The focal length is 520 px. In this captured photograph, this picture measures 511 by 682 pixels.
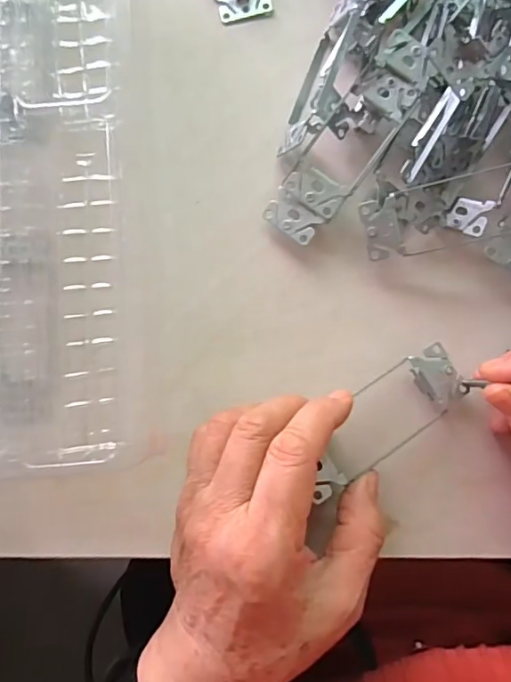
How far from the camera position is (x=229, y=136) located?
0.303 meters

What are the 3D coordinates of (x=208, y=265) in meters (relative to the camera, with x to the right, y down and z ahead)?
(-0.027, -0.044, 0.298)

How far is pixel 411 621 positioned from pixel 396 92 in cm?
33.0

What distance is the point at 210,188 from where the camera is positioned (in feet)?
0.980

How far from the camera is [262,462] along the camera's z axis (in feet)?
0.786

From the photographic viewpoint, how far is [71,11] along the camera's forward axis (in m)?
0.270

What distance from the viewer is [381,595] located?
35.8 cm

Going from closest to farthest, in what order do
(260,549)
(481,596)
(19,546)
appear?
1. (260,549)
2. (19,546)
3. (481,596)

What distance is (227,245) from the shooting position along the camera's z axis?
299mm

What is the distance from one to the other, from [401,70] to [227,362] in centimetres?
18.8

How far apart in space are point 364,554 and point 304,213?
178 millimetres

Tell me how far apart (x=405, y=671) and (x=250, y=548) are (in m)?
0.128

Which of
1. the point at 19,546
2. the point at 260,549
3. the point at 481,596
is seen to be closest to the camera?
the point at 260,549

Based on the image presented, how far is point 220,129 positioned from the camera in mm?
303

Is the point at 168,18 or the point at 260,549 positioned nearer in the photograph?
the point at 260,549

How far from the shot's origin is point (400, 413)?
11.61 inches

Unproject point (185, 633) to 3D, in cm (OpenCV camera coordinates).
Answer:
(-3.3, 13.7, 25.6)

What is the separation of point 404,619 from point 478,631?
0.045m

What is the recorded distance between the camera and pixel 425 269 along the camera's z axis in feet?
0.980

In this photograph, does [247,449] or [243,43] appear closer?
[247,449]

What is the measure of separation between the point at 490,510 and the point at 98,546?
21.3 centimetres

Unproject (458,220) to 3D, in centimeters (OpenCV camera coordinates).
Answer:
(11.6, -6.9, 28.9)
